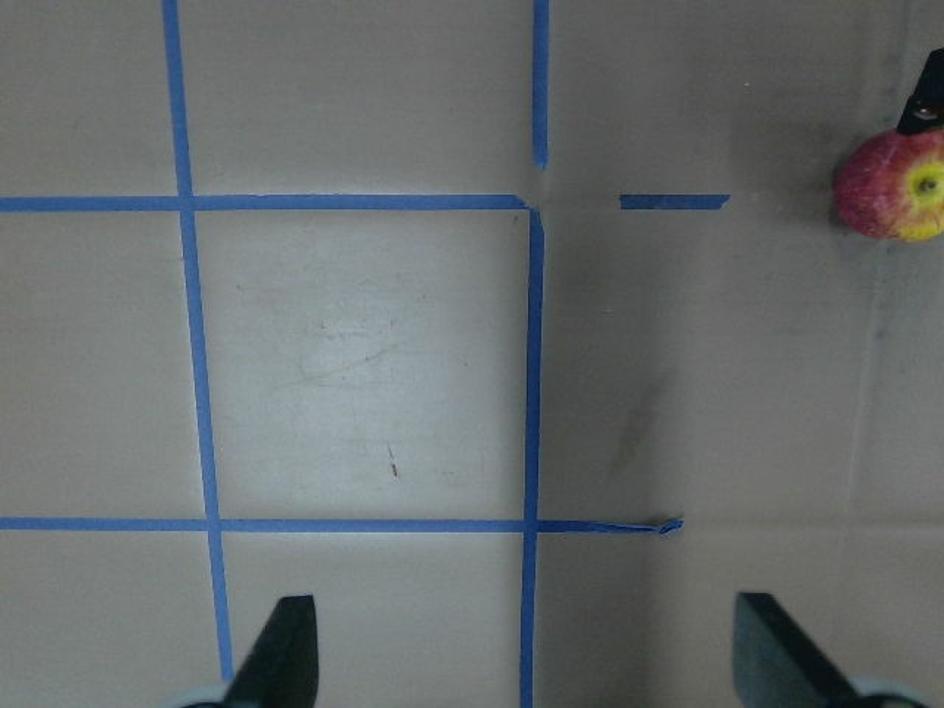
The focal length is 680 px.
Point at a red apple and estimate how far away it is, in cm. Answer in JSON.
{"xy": [890, 185], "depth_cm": 40.9}
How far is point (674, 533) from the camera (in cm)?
51.5
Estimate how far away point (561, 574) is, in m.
0.52
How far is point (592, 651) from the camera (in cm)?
53.8
